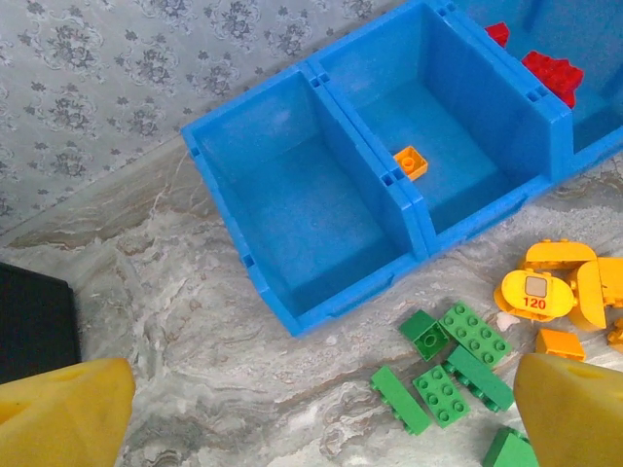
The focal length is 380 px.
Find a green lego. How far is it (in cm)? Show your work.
Pixel: (442, 396)
Edges: (427, 405), (455, 387)
Span in the image = sqrt((455 - 427)^2 + (405 - 387)^2) = 33 px
Physical span ≈ 3.1 cm
Depth = focal length * physical span / span in the image = 380 * 3.1 / 33 = 35.7 cm
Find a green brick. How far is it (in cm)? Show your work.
Pixel: (472, 333)
Edges: (464, 346), (485, 323)
Span in the image = sqrt((485 - 464)^2 + (346 - 323)^2) = 31 px
Physical span ≈ 3.0 cm
Depth = focal length * physical span / span in the image = 380 * 3.0 / 31 = 36.8 cm
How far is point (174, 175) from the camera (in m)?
0.521
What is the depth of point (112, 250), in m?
0.496
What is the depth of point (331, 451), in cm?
37.2
